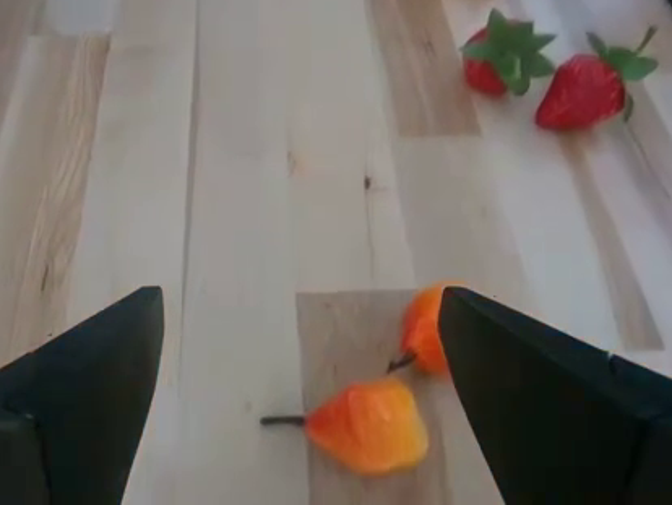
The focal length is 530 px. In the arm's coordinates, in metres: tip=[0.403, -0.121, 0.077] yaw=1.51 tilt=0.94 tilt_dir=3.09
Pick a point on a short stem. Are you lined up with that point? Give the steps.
Short stem: pixel (276, 421)
Where the gripper would land, going straight down: (297, 411)
Error right in the picture ≈ -0.008 m
Error up in the picture ≈ -0.003 m
Picture right, in the arm's axes = (cos(yaw), sin(yaw)) = (cos(1.51), sin(1.51)) = (0.061, 0.998)
Picture up, in the arm's axes = (-sin(yaw), cos(yaw)) = (-0.998, 0.061)
Move = error right * picture right + error up * picture up = -0.008 * (0.061, 0.998) + (-0.003) * (-0.998, 0.061) = (0.003, -0.008) m
New position = tip + move = (0.403, -0.121) + (0.003, -0.008) = (0.406, -0.129) m
Length of the move = sqrt(0.003^2 + (-0.008)^2) = 0.009 m
Lined up (within 0.02 m)? 0.009 < 0.02, so yes
